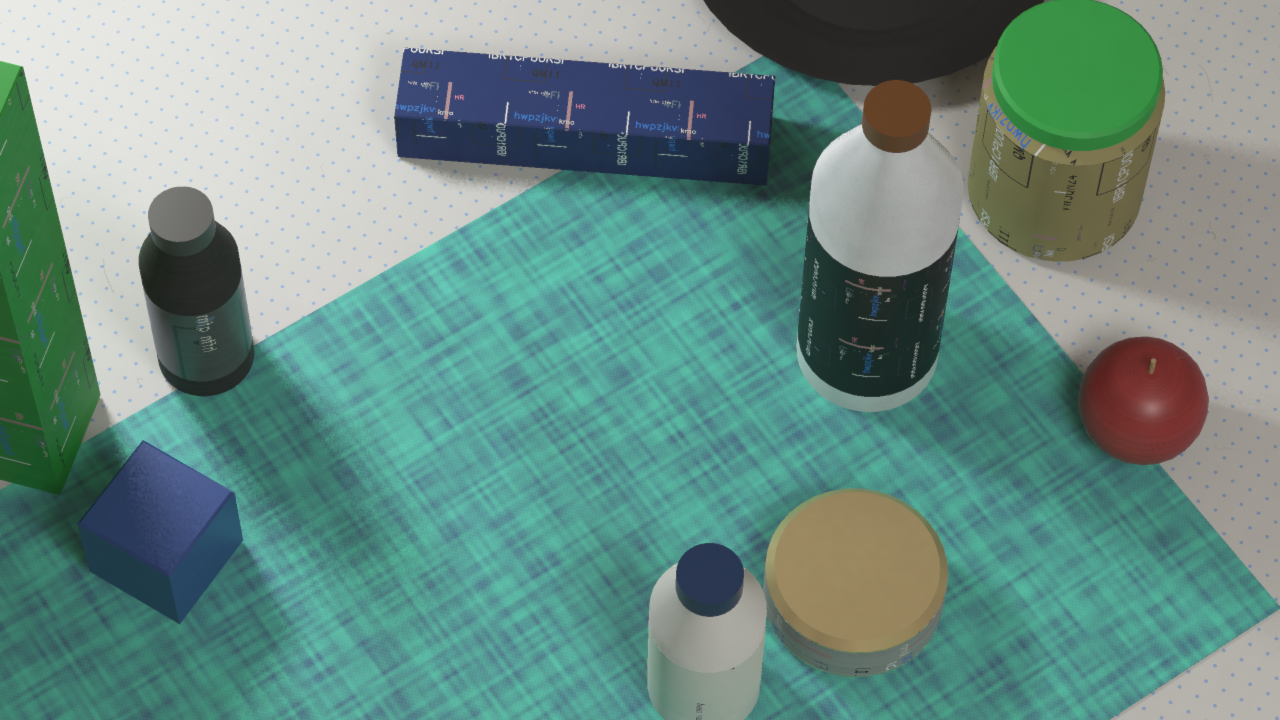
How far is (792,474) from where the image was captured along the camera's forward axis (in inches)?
71.74

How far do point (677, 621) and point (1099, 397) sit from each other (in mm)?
249

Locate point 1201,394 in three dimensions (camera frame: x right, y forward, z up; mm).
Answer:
(266, 1794, -16)

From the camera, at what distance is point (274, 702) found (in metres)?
1.761

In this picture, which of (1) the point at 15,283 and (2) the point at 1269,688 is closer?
(1) the point at 15,283

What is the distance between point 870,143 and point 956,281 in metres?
0.210

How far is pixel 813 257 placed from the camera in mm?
1755

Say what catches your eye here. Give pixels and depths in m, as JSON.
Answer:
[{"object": "bottle", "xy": [195, 295], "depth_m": 1.760}, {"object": "cube", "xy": [161, 531], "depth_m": 1.746}]

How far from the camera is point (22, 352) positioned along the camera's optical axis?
5.553ft

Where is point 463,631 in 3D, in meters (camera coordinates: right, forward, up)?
(-0.083, 1.780, -0.127)

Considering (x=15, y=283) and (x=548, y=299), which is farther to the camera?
(x=548, y=299)

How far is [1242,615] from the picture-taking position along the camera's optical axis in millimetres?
1787

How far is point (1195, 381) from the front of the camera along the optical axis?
1.793m

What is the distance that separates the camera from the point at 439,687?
1.765 metres

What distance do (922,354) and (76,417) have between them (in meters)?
0.404

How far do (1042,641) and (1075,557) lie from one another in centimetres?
4.8

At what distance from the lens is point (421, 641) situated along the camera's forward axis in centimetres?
177.7

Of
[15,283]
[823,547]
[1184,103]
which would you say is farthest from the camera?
[1184,103]
